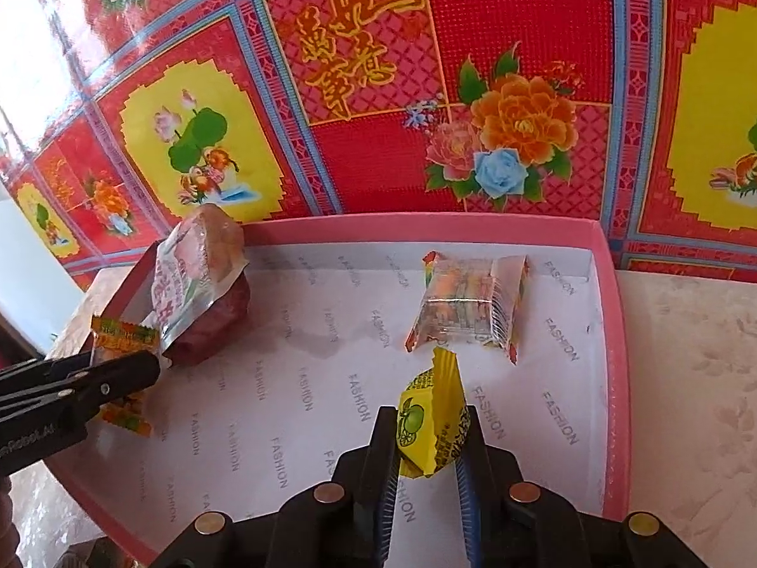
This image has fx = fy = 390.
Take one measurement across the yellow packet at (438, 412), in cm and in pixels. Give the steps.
Actual size ≈ 1.9 cm
Edge pixels: (398, 409), (468, 415)
Apparent size = √((468 - 398)² + (415 - 409)²) = 70 px
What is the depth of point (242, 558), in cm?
6.1
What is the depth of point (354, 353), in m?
0.170
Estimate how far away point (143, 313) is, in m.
0.215
